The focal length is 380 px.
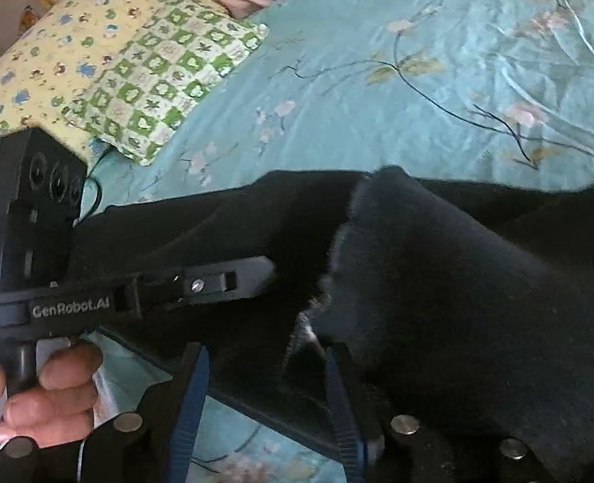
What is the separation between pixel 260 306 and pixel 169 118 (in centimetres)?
47.7

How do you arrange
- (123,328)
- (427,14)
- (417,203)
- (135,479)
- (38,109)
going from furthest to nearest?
(38,109) > (427,14) > (123,328) > (417,203) > (135,479)

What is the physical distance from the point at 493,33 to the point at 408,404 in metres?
0.34

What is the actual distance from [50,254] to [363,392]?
185mm

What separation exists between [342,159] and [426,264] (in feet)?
0.59

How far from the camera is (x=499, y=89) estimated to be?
23.0 cm

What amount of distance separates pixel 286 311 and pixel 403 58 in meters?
0.28

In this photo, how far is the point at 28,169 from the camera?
15.1 cm

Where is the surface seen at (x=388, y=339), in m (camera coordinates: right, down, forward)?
(0.031, 0.032, 0.119)

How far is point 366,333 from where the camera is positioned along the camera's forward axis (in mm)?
125

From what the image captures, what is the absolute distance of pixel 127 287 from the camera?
0.14 metres

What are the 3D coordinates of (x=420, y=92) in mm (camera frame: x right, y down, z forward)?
(103, -122, 278)

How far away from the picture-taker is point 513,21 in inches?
10.60

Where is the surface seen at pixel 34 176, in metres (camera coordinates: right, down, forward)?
(-0.135, -0.035, 0.158)

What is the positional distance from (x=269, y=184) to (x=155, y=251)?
0.12 meters

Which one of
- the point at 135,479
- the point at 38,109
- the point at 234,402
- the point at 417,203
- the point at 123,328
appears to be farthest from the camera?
the point at 38,109

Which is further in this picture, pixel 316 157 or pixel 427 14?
pixel 427 14

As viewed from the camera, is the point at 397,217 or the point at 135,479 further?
the point at 397,217

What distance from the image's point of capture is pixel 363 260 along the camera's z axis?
0.439 feet

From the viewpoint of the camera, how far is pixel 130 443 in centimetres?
6.7

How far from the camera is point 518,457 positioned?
6.3cm

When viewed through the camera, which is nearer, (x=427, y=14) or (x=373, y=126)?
(x=373, y=126)

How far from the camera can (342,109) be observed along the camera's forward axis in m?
0.33
